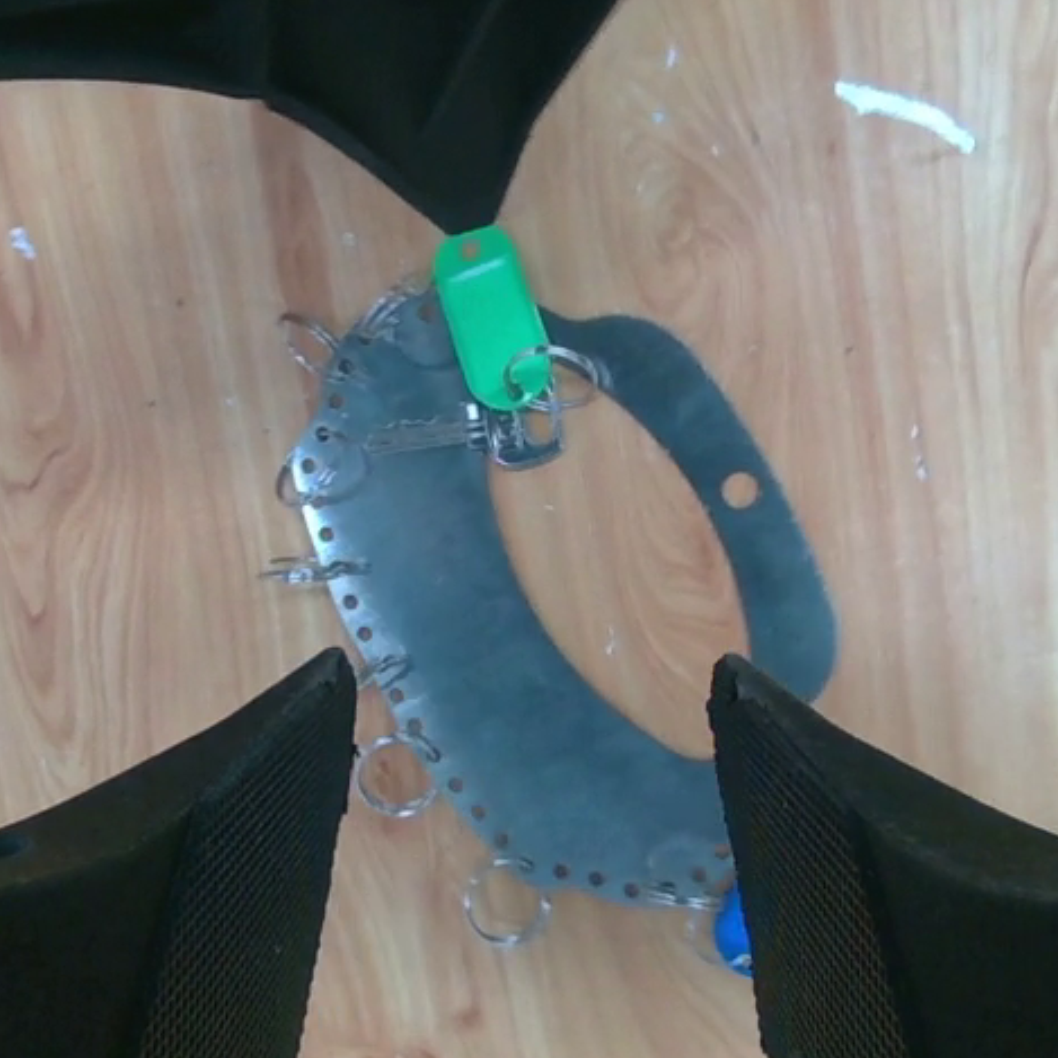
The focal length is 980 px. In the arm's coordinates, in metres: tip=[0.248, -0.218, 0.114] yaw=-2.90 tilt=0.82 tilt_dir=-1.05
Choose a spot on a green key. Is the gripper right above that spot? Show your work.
Green key: pixel (492, 316)
Where the gripper would land: (653, 585)
Gap right in the picture ≈ -0.041 m
Gap up in the picture ≈ 0.067 m
Picture right, in the arm's axes = (cos(yaw), sin(yaw)) = (cos(-2.90), sin(-2.90)) = (-0.971, -0.239)
Picture up, in the arm's axes = (-sin(yaw), cos(yaw)) = (0.239, -0.971)
Move = gap right × picture right + gap up × picture up = -0.041 × (-0.971, -0.239) + 0.067 × (0.239, -0.971) = (0.056, -0.055) m
Goal = tip + move = (0.248, -0.218) + (0.056, -0.055) = (0.304, -0.273) m
Length of the move = √(0.056² + (-0.055)²) = 0.078 m
Lined up (within 0.02 m)? 0.078 ≥ 0.02, so no
